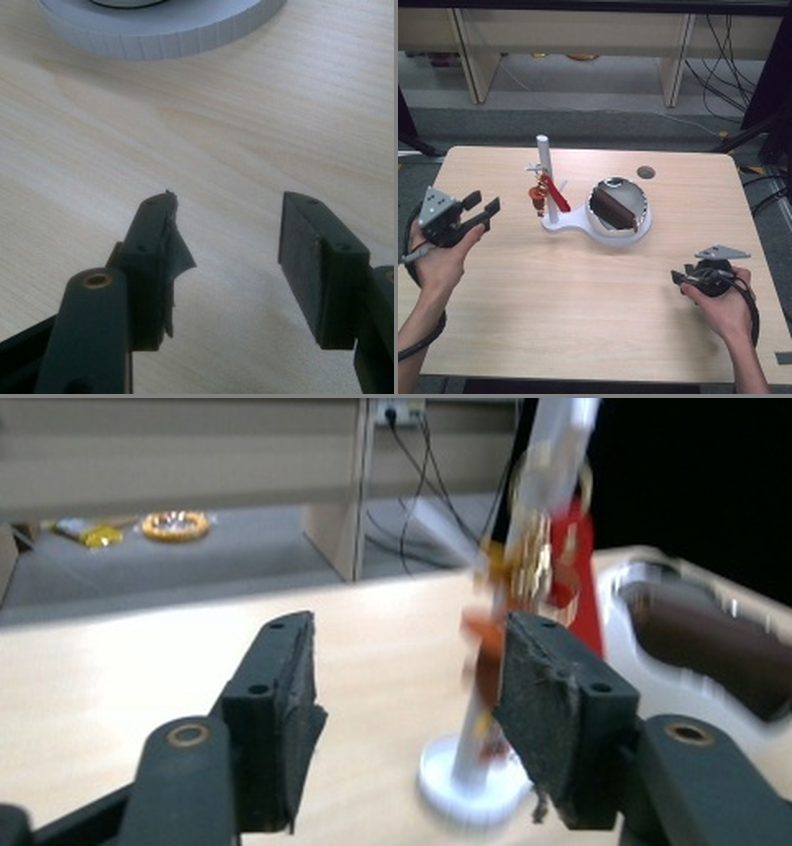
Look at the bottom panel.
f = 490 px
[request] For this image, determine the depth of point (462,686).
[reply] 377 mm
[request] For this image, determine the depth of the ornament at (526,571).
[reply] 186 mm
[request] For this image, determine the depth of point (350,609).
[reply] 455 mm
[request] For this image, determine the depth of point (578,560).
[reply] 185 mm
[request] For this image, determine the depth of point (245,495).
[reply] 1522 mm
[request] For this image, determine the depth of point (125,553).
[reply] 1904 mm
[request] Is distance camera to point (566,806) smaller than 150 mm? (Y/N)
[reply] Y
